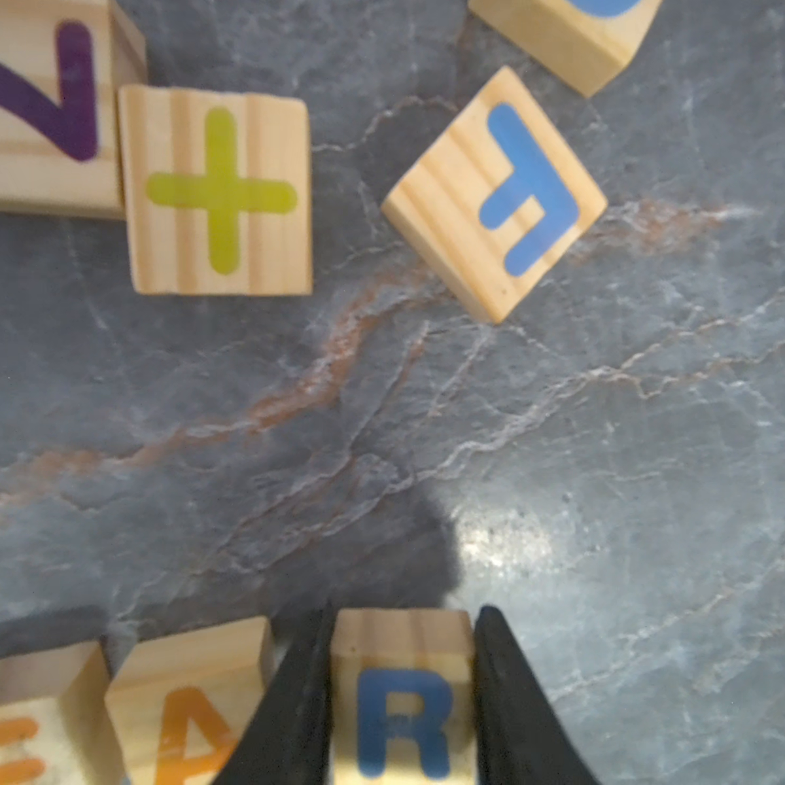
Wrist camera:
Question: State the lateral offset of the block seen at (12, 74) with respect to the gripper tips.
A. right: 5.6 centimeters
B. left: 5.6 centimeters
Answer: B

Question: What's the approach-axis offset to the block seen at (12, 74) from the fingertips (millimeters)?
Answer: 16 millimeters

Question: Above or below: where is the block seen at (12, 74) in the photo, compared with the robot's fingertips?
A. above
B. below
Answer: A

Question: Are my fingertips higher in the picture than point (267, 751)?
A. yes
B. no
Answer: A

